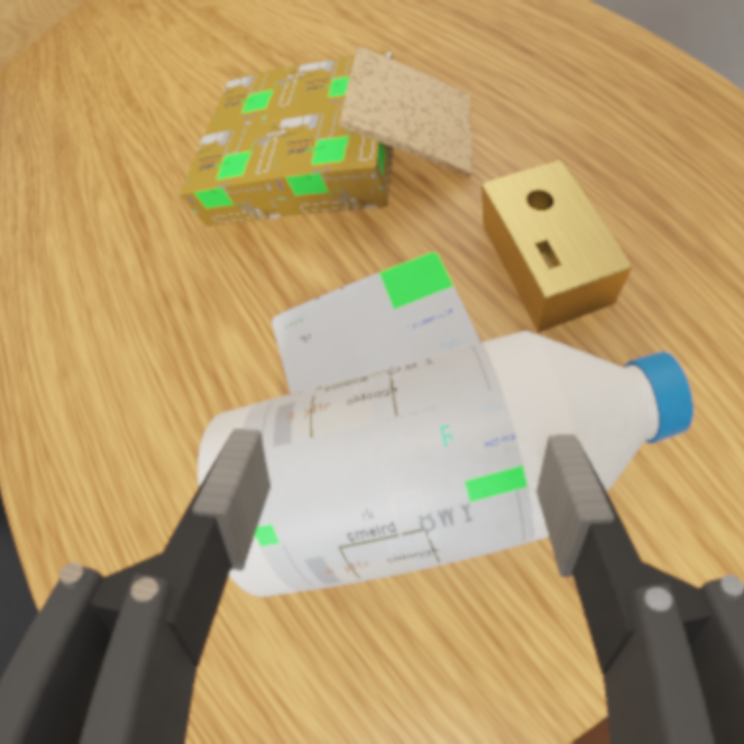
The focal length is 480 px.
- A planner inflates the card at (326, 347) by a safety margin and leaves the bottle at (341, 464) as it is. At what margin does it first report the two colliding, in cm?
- 1.7 centimeters
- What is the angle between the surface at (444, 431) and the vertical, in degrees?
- 88°
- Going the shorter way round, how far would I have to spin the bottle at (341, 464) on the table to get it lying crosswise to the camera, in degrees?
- 11°
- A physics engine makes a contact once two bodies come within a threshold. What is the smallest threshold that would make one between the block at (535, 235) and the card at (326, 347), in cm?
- 2.5 centimeters
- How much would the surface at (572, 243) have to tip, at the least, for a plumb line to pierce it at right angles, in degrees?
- 0°
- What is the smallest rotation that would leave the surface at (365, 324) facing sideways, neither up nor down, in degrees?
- 90°
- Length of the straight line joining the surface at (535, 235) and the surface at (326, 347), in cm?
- 10.4 centimeters
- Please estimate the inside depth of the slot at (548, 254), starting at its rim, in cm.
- 1.0 centimeters
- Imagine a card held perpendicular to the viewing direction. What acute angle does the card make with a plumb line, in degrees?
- 66°
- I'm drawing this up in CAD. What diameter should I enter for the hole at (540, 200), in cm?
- 1.2 centimeters
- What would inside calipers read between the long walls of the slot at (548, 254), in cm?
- 0.6 centimeters
